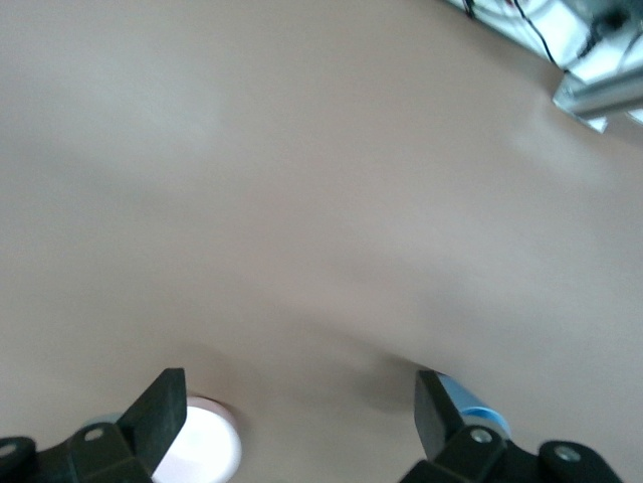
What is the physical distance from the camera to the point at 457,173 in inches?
19.73

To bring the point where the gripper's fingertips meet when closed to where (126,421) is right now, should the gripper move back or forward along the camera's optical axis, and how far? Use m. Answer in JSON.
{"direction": "back", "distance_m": 0.047}

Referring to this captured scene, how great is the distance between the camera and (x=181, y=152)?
0.472 meters

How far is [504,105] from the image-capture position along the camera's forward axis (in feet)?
1.609

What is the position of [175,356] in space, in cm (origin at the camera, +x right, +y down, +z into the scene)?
(-19.6, 14.6, 51.0)

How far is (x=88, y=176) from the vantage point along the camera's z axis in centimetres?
46.8

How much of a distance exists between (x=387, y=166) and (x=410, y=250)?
11.2cm

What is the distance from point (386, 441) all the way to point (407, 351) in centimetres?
13.7

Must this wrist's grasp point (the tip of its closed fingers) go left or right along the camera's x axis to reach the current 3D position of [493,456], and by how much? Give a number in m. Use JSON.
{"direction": "right", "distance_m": 0.054}

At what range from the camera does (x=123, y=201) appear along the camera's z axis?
0.476 m

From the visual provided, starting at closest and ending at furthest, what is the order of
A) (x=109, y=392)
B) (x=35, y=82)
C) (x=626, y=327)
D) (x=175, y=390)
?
(x=175, y=390) → (x=35, y=82) → (x=109, y=392) → (x=626, y=327)

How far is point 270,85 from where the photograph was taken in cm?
46.8

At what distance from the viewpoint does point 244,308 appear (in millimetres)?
507

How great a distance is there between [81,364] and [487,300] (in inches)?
21.43

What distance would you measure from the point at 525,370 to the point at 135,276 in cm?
54.5

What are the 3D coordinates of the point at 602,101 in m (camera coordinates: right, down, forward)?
(0.305, -0.159, 0.424)

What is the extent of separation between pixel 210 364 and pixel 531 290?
44.6 centimetres

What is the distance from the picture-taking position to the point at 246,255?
0.497 meters

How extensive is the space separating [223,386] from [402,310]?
10.28 inches

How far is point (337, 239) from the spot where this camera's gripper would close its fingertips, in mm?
347

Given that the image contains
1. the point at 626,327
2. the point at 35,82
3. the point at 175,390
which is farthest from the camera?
the point at 626,327

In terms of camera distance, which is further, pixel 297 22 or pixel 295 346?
pixel 295 346

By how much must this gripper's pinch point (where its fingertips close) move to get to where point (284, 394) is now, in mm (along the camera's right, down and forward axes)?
(-44, 140, 365)

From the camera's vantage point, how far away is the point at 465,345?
1.756 ft

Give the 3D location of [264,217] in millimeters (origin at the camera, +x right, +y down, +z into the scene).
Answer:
(-75, -35, 492)

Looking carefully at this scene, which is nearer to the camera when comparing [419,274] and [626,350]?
[419,274]

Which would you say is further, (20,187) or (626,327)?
(626,327)
